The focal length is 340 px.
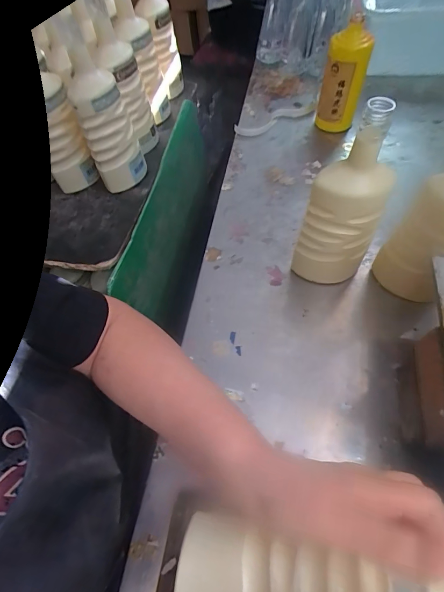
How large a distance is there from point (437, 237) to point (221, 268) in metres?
0.298

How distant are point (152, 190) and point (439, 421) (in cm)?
50.9

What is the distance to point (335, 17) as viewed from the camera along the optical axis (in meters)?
0.672

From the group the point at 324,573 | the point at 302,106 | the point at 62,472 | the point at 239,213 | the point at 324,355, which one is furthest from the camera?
the point at 302,106

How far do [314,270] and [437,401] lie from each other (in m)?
0.237

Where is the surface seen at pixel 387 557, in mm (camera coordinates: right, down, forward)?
(92, 145, 188)

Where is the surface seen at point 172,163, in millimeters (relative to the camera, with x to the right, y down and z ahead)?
(-94, -253, 648)

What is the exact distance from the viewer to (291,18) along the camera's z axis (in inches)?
28.40

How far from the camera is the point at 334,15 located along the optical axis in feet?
2.177

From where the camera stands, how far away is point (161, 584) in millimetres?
305

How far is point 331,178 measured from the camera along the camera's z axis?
0.396 m

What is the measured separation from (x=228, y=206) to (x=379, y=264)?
0.270 m

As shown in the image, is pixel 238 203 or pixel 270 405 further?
pixel 238 203

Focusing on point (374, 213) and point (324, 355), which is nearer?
point (374, 213)

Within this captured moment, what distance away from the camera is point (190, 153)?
72.6cm

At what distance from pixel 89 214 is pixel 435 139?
2.340 ft

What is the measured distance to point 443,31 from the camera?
70.3 cm

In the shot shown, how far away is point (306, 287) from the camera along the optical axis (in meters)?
0.524

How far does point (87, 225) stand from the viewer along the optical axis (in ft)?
1.901

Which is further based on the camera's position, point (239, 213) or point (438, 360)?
point (239, 213)

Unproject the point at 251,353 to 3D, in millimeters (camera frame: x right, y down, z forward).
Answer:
(41, 80, 466)

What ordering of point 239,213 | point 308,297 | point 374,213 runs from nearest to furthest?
point 374,213 < point 308,297 < point 239,213

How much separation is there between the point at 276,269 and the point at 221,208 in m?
0.158
